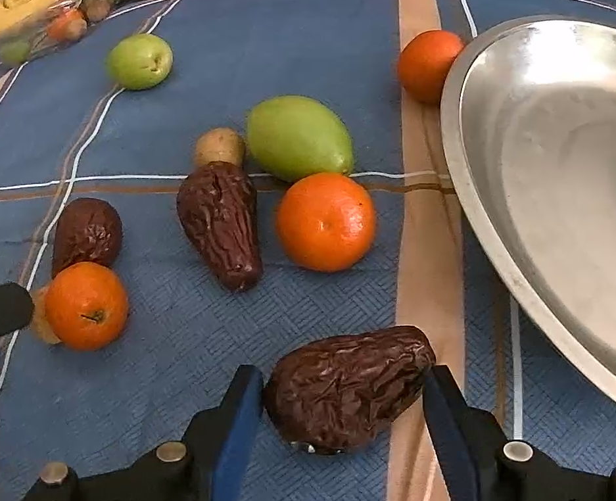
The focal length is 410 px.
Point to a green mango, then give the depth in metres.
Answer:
[298, 137], 0.151 metres

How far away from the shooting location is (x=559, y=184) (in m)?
0.154

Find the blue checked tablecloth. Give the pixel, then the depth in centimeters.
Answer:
(329, 16), 23.6 centimeters

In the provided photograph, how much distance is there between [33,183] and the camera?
0.218 metres

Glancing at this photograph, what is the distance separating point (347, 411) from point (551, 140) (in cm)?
15.8

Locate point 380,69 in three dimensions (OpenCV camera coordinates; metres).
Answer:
(0.038, -0.099, 0.202)

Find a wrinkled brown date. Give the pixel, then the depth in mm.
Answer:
(348, 384), 108 mm

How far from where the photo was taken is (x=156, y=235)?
177 mm

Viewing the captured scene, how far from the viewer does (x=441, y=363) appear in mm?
129

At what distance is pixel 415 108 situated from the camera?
0.187 m

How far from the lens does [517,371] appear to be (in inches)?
4.83

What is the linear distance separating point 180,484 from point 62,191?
0.201 m

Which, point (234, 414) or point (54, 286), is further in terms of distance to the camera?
point (54, 286)

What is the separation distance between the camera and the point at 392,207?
0.162 m

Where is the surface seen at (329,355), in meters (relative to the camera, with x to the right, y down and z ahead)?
(0.006, 0.030, 0.113)

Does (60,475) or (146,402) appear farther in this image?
(146,402)

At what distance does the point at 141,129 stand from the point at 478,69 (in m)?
0.184

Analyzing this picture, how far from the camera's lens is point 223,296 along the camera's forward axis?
157mm

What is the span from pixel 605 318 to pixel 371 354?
0.315 ft

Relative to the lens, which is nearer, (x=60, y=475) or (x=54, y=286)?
(x=60, y=475)

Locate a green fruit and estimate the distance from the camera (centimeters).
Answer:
[140, 60], 21.7 centimeters

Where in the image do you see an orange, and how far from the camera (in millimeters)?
(86, 305), 137 millimeters
